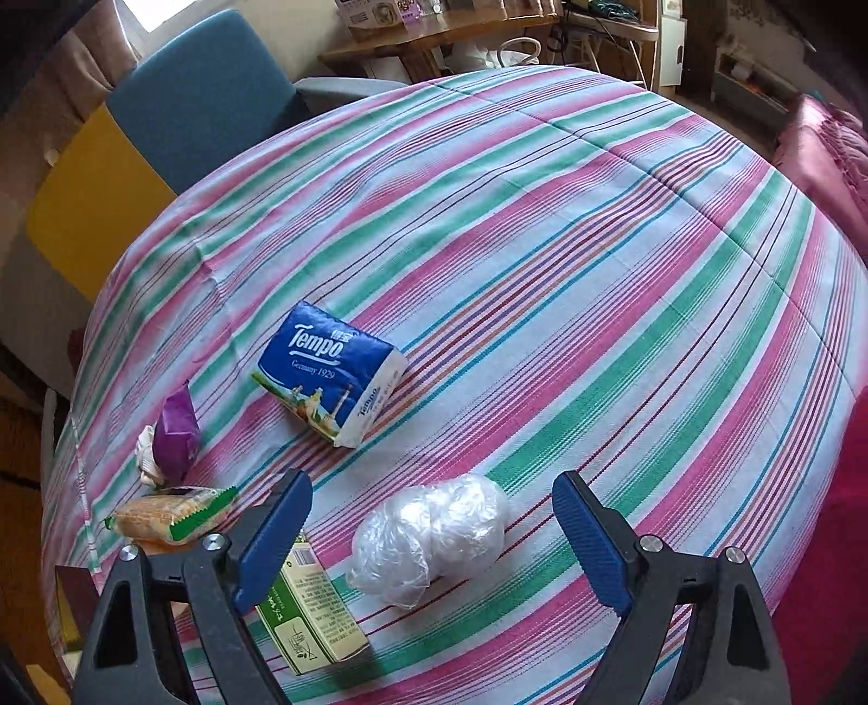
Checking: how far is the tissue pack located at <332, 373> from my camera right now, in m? 0.151 m.
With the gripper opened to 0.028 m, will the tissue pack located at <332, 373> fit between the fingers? No.
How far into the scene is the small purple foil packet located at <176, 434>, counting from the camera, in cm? 16.1 cm.
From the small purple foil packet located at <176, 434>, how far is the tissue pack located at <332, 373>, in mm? 119 mm.
